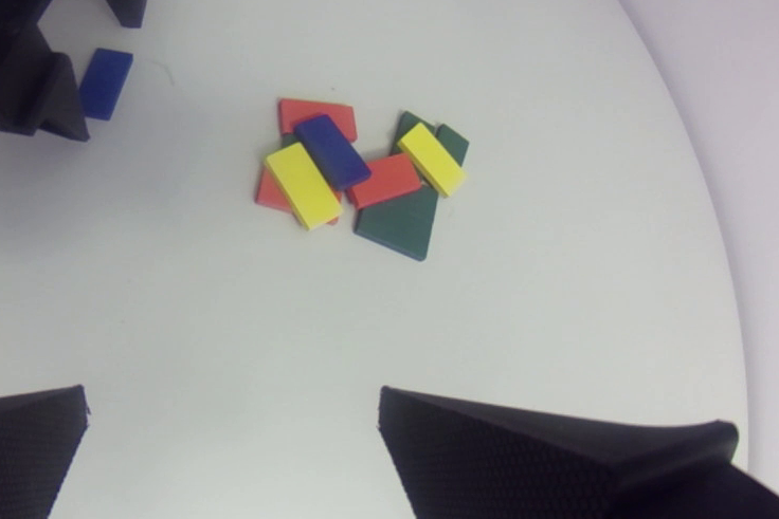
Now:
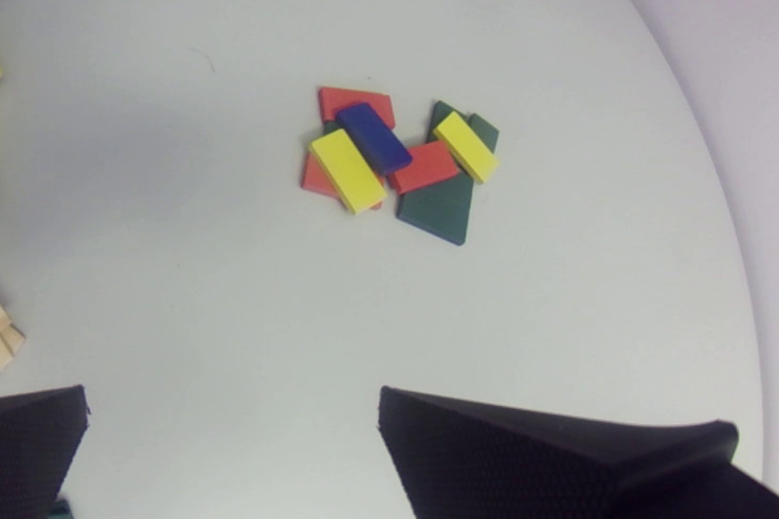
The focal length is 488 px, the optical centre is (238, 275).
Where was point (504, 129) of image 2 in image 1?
[474, 140]
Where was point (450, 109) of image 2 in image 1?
[417, 120]
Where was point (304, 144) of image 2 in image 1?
[260, 158]
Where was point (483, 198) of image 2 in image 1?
[448, 211]
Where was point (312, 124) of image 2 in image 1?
[271, 137]
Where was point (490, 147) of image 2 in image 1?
[458, 159]
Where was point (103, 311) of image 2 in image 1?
[57, 325]
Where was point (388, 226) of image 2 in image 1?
[345, 241]
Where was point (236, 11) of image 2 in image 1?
[199, 21]
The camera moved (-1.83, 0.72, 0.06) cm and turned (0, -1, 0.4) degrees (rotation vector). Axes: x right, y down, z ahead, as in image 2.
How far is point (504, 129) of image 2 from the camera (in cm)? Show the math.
In image 1: (474, 140)
Lens distortion: too large to triangulate
Estimated depth ≈ 27.2 cm
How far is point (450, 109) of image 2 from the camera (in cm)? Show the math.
In image 1: (417, 120)
Lens distortion: too large to triangulate
Estimated depth ≈ 26.0 cm
